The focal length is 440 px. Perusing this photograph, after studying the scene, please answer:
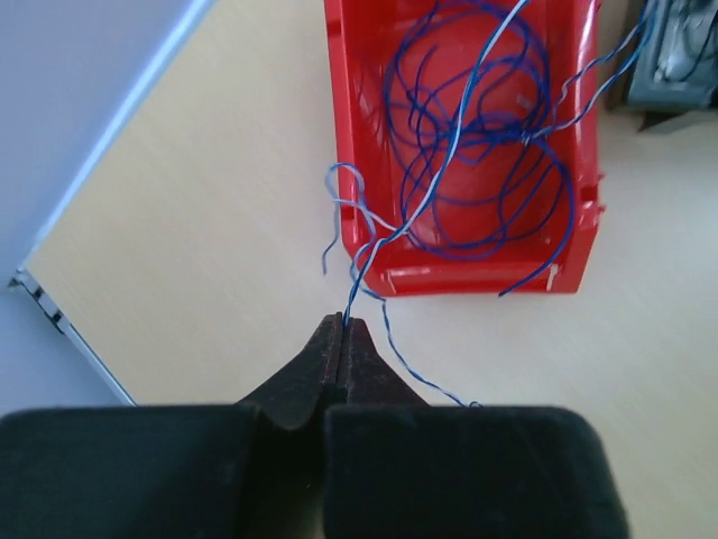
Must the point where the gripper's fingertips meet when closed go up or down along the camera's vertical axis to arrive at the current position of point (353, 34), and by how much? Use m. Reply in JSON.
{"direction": "up", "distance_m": 0.138}

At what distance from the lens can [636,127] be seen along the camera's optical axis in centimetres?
24.5

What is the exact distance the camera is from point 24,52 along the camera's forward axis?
0.801ft

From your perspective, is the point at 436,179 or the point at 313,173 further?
the point at 313,173

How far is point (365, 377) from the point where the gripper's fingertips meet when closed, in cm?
5.9

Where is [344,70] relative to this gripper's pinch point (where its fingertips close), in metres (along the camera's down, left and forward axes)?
(-0.115, 0.002, 0.062)

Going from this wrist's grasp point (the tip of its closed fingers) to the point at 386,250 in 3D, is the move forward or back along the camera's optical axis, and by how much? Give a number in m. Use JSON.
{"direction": "forward", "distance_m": 0.129}

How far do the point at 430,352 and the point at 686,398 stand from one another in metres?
0.156

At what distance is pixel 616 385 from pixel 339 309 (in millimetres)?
187

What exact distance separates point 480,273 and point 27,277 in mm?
411

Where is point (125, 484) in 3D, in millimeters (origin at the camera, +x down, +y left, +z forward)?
(15, 17, 31)

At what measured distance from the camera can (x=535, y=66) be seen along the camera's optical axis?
0.255m

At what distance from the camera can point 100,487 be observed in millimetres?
31

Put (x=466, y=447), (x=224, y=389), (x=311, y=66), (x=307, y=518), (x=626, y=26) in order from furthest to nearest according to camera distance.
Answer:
(x=224, y=389), (x=311, y=66), (x=626, y=26), (x=307, y=518), (x=466, y=447)

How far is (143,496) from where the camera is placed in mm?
30

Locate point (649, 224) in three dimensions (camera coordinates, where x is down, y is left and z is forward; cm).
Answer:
(-3.0, -16.6, 25.2)

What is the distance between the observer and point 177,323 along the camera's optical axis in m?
0.357

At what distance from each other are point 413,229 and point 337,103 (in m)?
0.104

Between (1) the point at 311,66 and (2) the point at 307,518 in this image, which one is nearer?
(2) the point at 307,518

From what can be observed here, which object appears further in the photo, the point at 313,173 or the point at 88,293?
the point at 88,293

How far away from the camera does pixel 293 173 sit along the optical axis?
31.0 centimetres

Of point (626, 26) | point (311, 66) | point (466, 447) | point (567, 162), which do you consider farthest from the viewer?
point (311, 66)

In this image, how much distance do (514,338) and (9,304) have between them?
0.452m

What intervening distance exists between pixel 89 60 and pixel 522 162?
28.3cm

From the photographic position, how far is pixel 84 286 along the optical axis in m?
0.378

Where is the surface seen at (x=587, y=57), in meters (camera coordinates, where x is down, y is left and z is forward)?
(-0.091, -0.094, 0.182)

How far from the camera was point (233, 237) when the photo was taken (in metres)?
0.331
